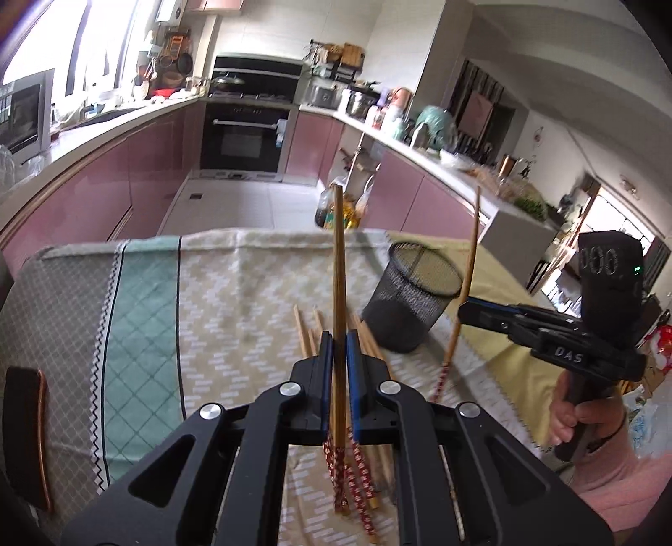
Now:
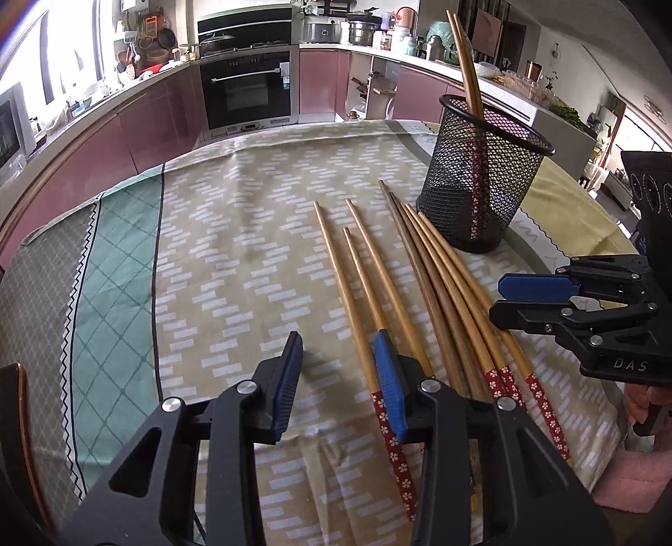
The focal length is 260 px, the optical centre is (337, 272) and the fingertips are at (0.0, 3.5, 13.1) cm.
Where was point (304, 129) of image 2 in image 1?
[291, 234]
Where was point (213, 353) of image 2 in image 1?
[223, 398]
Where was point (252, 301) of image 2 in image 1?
[248, 369]
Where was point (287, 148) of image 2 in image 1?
[276, 251]
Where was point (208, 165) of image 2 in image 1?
[216, 253]
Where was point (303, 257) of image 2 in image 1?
[281, 346]
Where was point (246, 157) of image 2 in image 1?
[246, 254]
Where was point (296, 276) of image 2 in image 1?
[276, 358]
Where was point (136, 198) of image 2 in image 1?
[155, 264]
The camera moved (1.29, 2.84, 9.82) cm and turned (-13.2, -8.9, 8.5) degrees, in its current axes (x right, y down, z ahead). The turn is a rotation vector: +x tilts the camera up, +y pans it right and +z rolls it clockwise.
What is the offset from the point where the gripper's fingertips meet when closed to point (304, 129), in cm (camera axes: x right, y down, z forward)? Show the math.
Same point in image 1: (291, 234)
Lens distortion: too large to triangulate
Depth by eye ≈ 25.8 cm
Right of the camera ≈ -3.7 cm
Down from the camera ≈ -16.1 cm
From the fingertips = (right, down, depth) - fingertips = (-3.7, -16.1, 25.8) - (0.0, 3.5, 13.1) = (-3.7, -19.6, 12.7) cm
Would closing now pinch that exact spot? no
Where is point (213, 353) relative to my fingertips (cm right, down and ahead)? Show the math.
Same point in image 1: (223, 398)
Lens distortion: too large to triangulate
Depth by eye ≈ 12.0 cm
Right of the camera ≈ -6.5 cm
Down from the camera ≈ 4.3 cm
From the fingertips = (right, down, depth) - fingertips = (-6.5, 4.3, 12.0) - (0.0, 3.5, 13.1) = (-6.5, 0.8, -1.1) cm
Would closing now pinch that exact spot? no
